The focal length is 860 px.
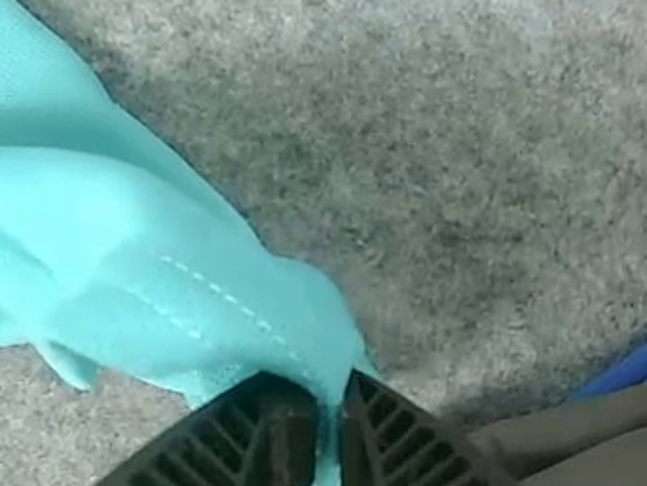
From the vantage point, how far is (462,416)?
251mm

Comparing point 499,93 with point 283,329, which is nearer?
point 283,329

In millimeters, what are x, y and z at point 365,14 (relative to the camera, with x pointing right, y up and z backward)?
(11, 62, -233)

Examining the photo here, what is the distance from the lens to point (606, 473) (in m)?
0.20

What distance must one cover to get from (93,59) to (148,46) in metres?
0.01

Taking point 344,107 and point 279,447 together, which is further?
point 344,107

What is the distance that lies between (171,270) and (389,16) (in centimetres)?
12.5

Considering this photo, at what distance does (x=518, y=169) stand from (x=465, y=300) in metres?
0.04

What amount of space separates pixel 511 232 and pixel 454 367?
4.2 cm

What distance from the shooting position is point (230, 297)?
5.36 inches

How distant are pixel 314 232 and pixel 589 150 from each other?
8.2cm

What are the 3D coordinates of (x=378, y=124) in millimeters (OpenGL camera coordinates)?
(15, 33, -238)

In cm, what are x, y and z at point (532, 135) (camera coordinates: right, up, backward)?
(5.9, 3.0, -24.1)

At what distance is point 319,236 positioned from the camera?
24.1cm

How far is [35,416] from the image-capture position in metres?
0.24

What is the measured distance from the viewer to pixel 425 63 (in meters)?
0.24

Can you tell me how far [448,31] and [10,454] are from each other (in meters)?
0.17

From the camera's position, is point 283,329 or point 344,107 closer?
point 283,329

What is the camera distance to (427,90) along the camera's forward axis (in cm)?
23.7

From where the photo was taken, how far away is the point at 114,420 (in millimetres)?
244

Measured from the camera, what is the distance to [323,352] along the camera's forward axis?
13.9 cm
